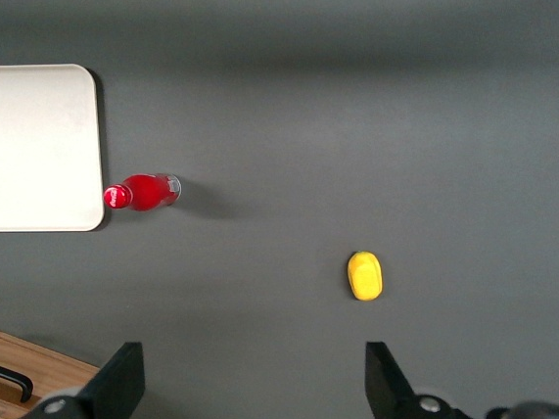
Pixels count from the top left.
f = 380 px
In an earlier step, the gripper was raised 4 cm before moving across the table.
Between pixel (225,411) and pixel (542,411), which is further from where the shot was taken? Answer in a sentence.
Of pixel (542,411) and pixel (225,411), the one sitting further away is pixel (225,411).

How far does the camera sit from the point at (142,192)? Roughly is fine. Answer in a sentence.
From the viewpoint of this photo, the point at (142,192) is 47 cm away.

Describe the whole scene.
A gray surface holds a white flat panel with rounded corners, a small red bottle-like object and a small yellow rounded object. Part of a wooden item with a black handle shows at the lower left, and dark gripper fingers reach in from the bottom edge.

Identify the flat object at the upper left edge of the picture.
It is a plain white, tray-like or board-like object with rounded corners.

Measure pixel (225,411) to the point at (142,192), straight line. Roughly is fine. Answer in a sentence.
Measured point to point, pixel (225,411) and the point at (142,192) are 43 cm apart.

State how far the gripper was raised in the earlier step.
The gripper was raised 4 cm.

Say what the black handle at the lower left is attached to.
The wooden item

